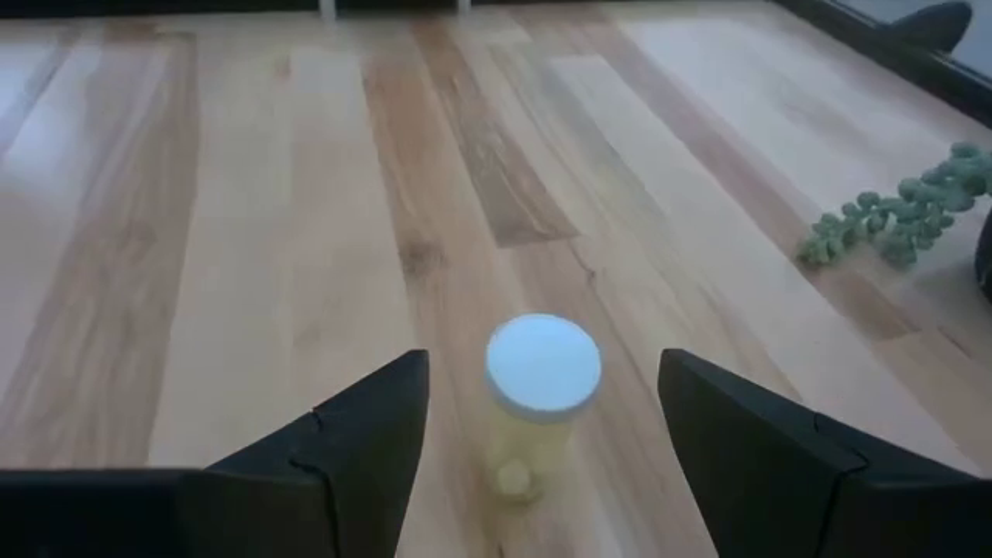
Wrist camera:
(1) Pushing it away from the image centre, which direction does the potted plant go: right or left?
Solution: right
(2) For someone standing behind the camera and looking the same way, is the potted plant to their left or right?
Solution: right
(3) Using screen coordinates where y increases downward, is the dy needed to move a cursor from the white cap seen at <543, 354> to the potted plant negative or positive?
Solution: negative
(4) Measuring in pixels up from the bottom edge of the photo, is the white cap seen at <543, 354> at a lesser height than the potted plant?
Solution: yes
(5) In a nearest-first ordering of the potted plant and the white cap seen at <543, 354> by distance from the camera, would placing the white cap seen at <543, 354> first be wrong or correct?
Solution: correct
